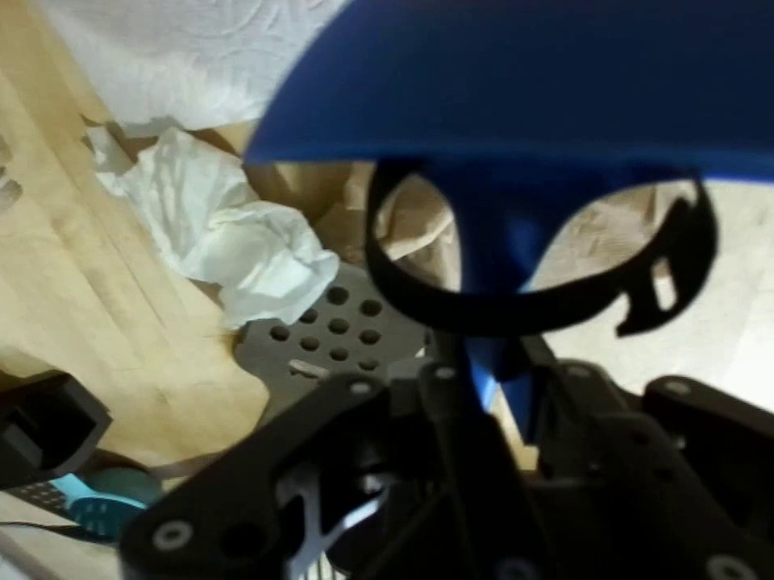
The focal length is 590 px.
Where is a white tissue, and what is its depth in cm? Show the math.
Position in the image: (235, 240)
Endpoints: (148, 148), (303, 312)
Apparent size = √((303 − 148)² + (312 − 148)²) = 226 px
Real size ≈ 9.0 cm
Depth = focal length × real size ÷ apparent size = 590 × 9.0 ÷ 226 = 23.5 cm
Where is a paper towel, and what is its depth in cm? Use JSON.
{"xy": [185, 61], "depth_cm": 21.4}
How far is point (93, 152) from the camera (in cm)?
25.5
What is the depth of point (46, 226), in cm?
28.8
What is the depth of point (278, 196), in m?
0.251
